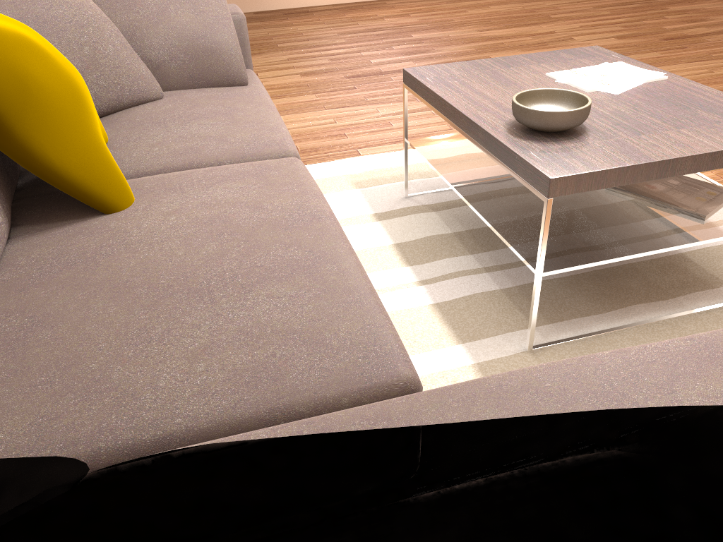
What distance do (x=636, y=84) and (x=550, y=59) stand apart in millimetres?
418

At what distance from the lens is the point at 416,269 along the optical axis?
2.24 metres

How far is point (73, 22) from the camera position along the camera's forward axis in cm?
186

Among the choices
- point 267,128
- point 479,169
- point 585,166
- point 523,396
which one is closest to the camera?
point 523,396

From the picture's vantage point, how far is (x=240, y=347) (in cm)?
102

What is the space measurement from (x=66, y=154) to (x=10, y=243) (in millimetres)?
229

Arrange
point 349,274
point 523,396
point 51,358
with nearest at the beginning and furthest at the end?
point 523,396
point 51,358
point 349,274

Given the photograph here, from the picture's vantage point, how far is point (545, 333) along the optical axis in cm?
189

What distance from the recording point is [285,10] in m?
6.65

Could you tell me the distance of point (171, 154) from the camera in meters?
1.77

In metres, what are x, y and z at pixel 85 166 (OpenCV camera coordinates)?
(-0.62, -0.23, 1.40)

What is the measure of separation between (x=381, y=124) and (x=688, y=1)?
14.6 feet

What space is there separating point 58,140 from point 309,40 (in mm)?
4408

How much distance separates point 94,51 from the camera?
192cm

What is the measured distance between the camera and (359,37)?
543cm

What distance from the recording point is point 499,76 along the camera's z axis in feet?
7.51

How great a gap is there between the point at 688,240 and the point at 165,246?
4.77ft

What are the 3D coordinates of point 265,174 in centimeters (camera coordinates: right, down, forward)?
(-25, -25, 163)

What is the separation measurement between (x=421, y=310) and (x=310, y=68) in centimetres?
314

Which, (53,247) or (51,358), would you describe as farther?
(53,247)

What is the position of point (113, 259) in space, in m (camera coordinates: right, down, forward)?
(-0.49, -0.02, 1.25)

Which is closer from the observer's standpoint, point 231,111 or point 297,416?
point 297,416

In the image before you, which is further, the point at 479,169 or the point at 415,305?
the point at 479,169
